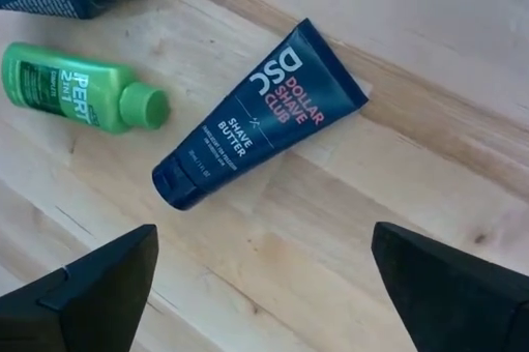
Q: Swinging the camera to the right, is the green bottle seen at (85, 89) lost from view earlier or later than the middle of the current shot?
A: earlier
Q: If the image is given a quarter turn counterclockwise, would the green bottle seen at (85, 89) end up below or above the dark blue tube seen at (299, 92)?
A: below
